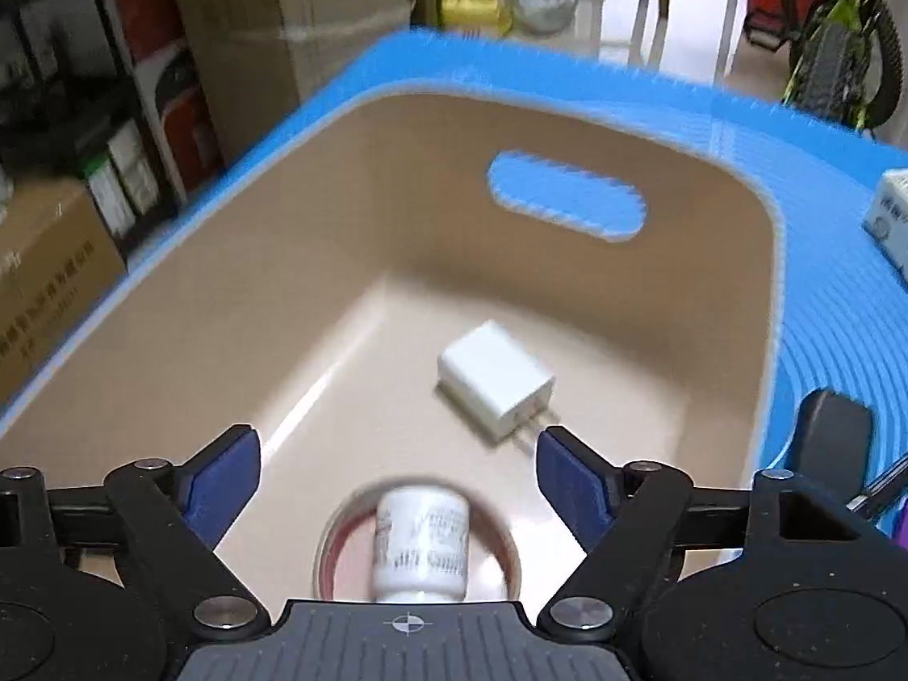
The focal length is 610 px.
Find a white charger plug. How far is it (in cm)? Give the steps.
Location: (496, 382)
Edges: (455, 341), (532, 420)
Size in the image = √((532 − 455)² + (420 − 341)²) = 110 px
Real size ≈ 5.3 cm
Distance = focal length × real size ÷ size in the image = 610 × 5.3 ÷ 110 = 29.4 cm
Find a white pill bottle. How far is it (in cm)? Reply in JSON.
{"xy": [421, 544], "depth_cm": 21.0}
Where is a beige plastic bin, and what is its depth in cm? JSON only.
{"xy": [218, 297], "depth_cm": 24.1}
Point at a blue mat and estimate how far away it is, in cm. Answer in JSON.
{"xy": [896, 313], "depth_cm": 30.0}
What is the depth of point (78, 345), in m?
0.184
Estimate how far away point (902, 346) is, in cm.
28.3
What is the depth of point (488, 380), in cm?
27.4
